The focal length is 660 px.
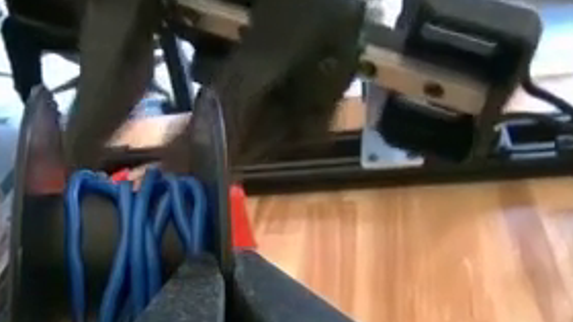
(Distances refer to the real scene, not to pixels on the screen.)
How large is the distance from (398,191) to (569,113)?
14.7cm

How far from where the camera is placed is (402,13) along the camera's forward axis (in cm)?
22.1

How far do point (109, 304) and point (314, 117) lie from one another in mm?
126

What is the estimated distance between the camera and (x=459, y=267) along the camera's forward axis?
0.507 meters

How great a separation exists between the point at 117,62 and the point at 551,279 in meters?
0.381

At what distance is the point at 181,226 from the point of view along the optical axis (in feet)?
0.374

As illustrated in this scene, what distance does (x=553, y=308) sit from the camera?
1.519ft

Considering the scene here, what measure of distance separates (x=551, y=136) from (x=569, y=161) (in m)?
0.030

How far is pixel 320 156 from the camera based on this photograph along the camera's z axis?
0.638 metres

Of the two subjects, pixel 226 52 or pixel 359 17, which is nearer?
pixel 359 17

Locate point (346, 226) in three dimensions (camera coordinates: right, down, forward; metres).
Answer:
(0.047, 0.055, 0.569)

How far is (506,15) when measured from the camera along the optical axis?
0.202m

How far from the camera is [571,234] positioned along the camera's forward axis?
0.522 metres

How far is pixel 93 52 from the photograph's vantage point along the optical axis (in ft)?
0.649

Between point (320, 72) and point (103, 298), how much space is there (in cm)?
11.8

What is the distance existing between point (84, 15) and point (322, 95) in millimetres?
80

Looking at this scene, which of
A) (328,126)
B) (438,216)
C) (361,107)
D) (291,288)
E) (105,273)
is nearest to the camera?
(291,288)

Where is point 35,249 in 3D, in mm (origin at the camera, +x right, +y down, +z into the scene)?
(-42, 15, 107)

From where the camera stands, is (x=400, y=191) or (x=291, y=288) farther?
(x=400, y=191)

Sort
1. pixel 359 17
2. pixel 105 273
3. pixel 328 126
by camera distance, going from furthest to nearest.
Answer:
pixel 328 126, pixel 359 17, pixel 105 273

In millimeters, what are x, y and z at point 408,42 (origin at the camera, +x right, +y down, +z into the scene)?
(37, -38, 223)

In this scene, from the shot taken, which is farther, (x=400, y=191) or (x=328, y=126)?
(x=400, y=191)

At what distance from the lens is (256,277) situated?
95 mm
